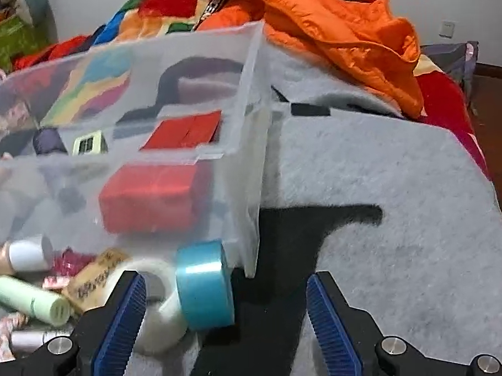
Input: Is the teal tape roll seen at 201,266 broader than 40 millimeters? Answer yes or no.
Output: no
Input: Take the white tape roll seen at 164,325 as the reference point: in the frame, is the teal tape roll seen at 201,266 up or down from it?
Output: up
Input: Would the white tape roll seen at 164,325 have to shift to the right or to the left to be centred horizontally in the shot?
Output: right
